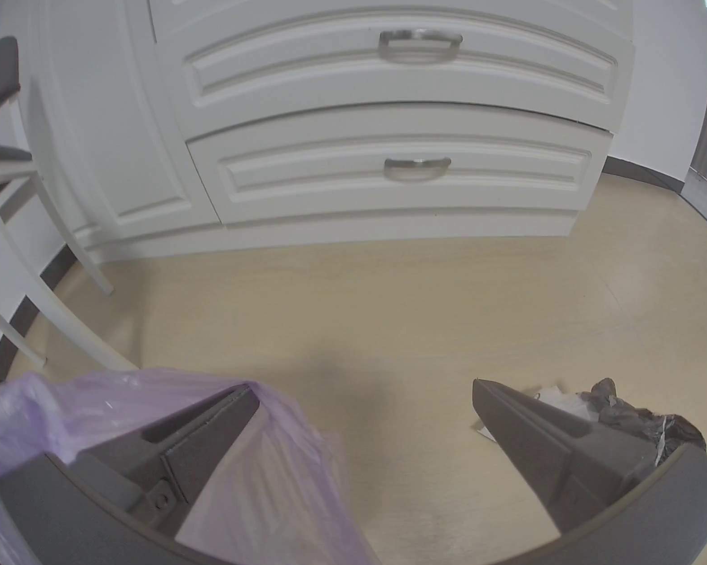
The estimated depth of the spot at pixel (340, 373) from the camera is 30 cm.
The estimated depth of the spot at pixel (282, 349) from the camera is 34 cm.
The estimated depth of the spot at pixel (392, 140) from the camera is 32 cm.
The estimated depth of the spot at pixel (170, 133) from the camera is 30 cm.
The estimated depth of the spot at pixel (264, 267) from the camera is 47 cm.
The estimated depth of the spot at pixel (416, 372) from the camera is 29 cm.
